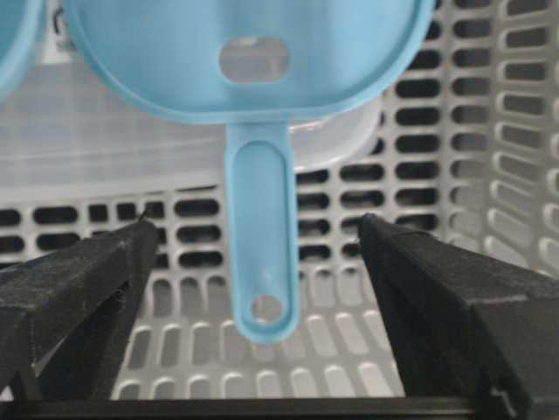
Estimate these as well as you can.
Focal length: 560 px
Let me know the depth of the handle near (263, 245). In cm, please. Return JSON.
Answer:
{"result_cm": 20.6}
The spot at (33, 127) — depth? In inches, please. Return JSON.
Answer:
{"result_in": 7.9}
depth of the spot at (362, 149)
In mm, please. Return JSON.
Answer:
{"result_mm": 205}
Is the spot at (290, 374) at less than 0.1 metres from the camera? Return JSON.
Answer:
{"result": false}
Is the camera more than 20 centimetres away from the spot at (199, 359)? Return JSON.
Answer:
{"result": true}
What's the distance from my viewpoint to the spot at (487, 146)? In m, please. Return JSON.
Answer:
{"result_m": 0.275}
